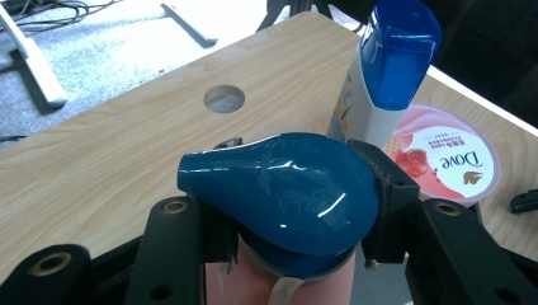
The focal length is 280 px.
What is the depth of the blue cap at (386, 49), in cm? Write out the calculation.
Actual size ≈ 3.6 cm
Edge pixels: (363, 41), (428, 64)
Size in the image = √((428 - 363)² + (64 - 41)²) = 69 px
Distance = focal length · actual size / size in the image = 280 · 3.6 / 69 = 14.6 cm
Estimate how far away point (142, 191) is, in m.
0.26
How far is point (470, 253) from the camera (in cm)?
5.6
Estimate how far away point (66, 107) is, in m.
1.12
